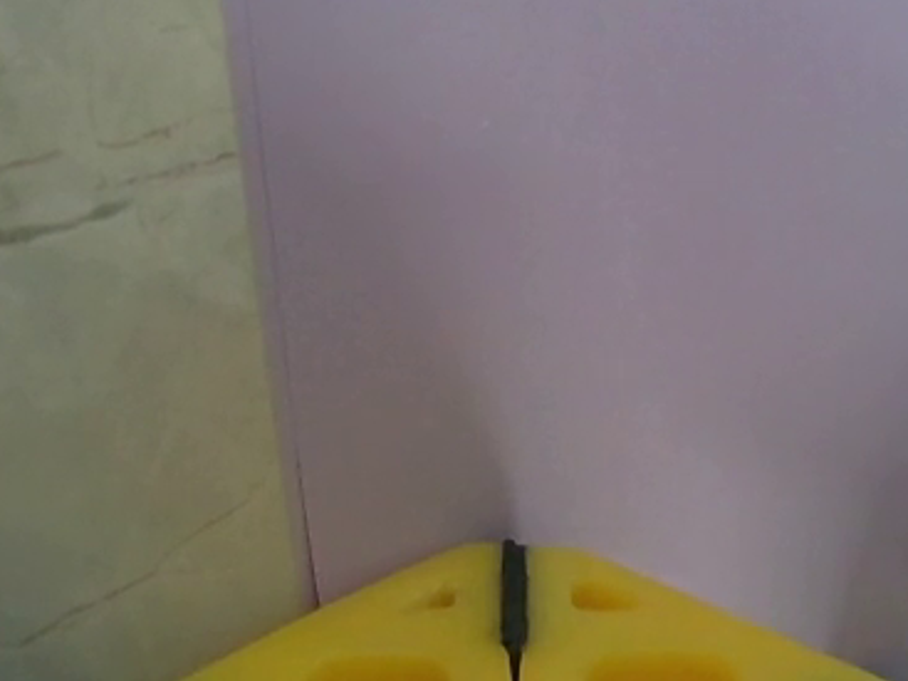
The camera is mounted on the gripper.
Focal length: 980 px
gripper lateral delta to the paper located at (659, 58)	13 mm to the right
the paper vertical offset from gripper line, end-effector frame	48 mm up
depth of the paper	87 mm
